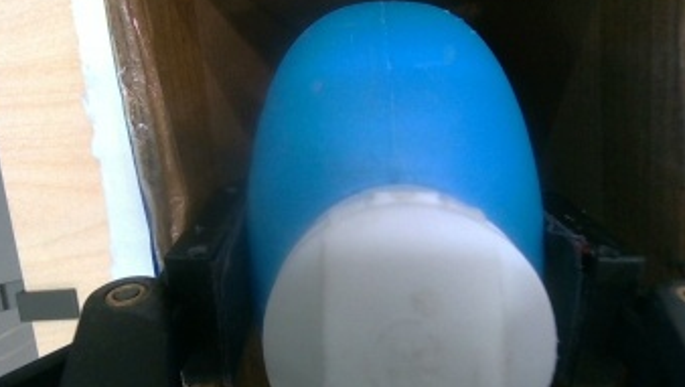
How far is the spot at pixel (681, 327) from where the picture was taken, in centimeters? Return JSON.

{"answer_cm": 5.7}

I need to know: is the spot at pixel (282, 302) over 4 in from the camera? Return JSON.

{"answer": false}

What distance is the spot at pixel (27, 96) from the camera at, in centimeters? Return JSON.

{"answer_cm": 27.7}

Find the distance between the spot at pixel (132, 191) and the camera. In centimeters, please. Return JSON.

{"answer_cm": 26.5}

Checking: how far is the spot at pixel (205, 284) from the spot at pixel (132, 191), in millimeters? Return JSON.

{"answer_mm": 224}

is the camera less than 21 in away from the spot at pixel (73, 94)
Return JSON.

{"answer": true}

